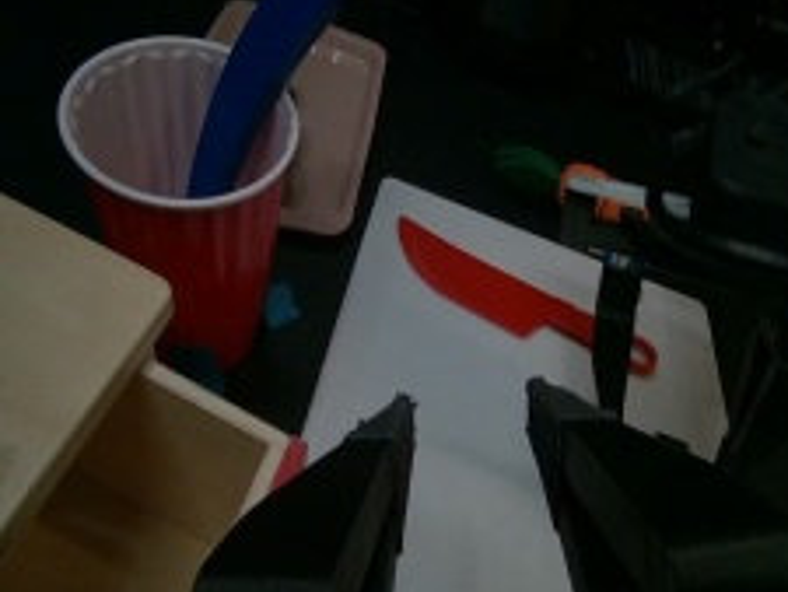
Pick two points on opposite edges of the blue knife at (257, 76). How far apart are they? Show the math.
Actual span ≈ 3.0 cm
Edges: (228, 59), (283, 91)
Apparent span = √((283 - 228)² + (91 - 59)²) = 64 px
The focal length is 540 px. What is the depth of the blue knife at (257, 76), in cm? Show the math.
Distance = focal length × actual span / apparent span = 540 × 3.0 / 64 = 25.3 cm
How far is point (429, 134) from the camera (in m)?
0.476
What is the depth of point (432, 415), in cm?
32.6
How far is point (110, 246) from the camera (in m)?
0.240
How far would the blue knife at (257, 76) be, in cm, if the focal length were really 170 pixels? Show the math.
Distance = focal length × actual span / apparent span = 170 × 3.0 / 64 = 8.0 cm
